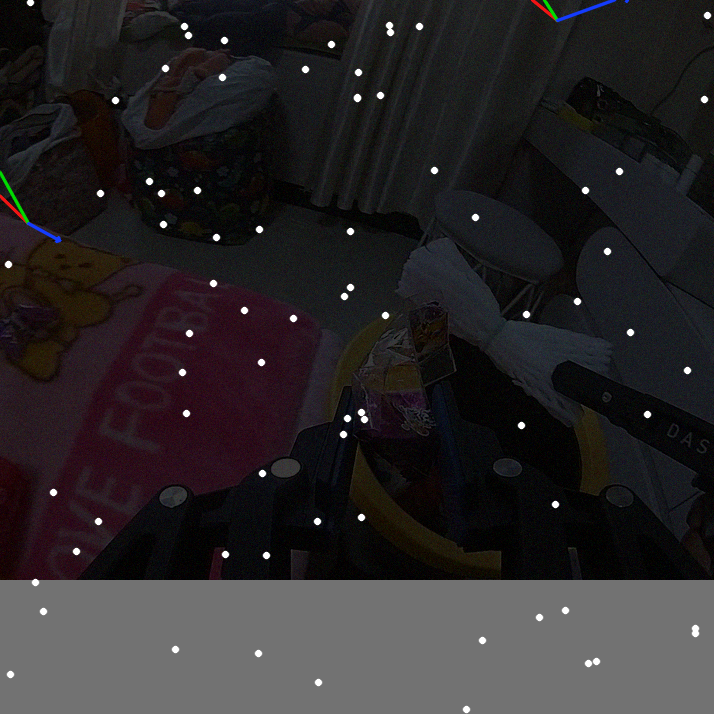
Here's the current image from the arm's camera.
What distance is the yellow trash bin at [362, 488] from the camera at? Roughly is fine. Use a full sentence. The camera is separated from the yellow trash bin at [362, 488] by 21 centimetres.
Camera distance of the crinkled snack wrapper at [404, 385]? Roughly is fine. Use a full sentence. The distance from the camera to the crinkled snack wrapper at [404, 385] is 11 centimetres.
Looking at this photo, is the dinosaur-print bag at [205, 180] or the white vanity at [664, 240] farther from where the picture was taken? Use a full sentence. Checking the dinosaur-print bag at [205, 180] against the white vanity at [664, 240], the farther from the camera turns out to be the dinosaur-print bag.
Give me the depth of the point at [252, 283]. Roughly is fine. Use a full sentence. By my estimate, the point at [252, 283] is 114 centimetres from the camera.
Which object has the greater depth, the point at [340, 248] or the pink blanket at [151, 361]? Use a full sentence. Measured from the camera, the farther of the point at [340, 248] and the pink blanket at [151, 361] is the point at [340, 248].
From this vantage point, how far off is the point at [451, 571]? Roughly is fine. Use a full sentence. Relative to the camera, the point at [451, 571] sits at a depth of 18 centimetres.
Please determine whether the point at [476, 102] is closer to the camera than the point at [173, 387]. No
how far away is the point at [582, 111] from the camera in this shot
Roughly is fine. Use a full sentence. The point at [582, 111] lies at roughly 104 centimetres from the camera.
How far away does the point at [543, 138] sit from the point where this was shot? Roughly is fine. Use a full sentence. From where the picture was taken, the point at [543, 138] is about 105 centimetres away.
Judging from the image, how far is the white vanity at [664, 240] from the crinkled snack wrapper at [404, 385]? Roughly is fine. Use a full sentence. The distance of the white vanity at [664, 240] from the crinkled snack wrapper at [404, 385] is about 63 centimetres.
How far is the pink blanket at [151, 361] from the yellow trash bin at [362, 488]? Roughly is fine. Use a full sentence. The straight-line distance between the pink blanket at [151, 361] and the yellow trash bin at [362, 488] is 20 centimetres.
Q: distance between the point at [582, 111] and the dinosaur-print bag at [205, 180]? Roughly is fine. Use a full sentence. As the crow flies, the point at [582, 111] to the dinosaur-print bag at [205, 180] is 129 centimetres.
